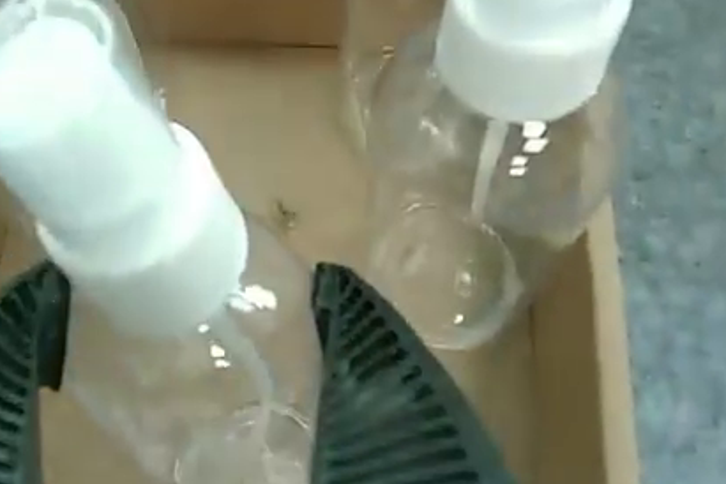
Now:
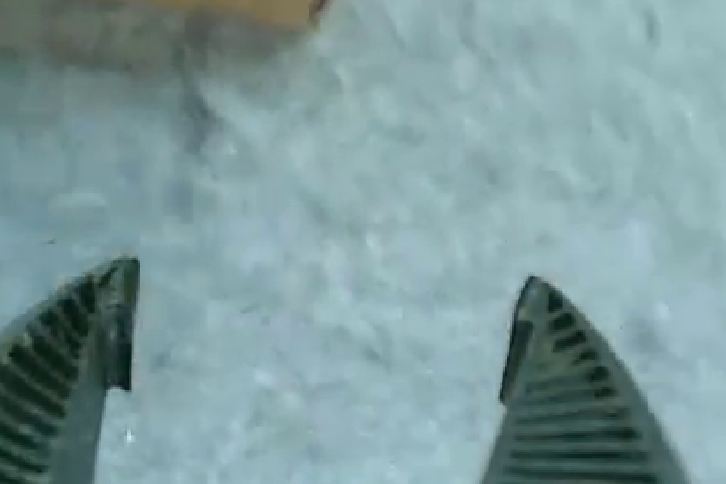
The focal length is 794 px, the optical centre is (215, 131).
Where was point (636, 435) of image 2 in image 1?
on the gripper
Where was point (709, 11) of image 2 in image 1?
out of view
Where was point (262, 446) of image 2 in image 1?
out of view
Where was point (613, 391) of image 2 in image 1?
on the gripper
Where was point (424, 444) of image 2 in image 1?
out of view
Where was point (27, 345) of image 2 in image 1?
on the gripper
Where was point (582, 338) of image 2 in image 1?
on the gripper
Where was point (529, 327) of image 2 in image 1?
on the gripper
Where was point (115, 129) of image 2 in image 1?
out of view
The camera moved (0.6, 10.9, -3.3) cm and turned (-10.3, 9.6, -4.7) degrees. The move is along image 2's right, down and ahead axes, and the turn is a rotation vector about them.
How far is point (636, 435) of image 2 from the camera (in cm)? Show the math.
Same point in image 1: it moves with the camera, so can't triangulate
Depth ~ 8.7 cm
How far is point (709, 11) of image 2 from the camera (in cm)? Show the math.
Same point in image 1: out of view, so can't triangulate
Depth ~ 23.2 cm
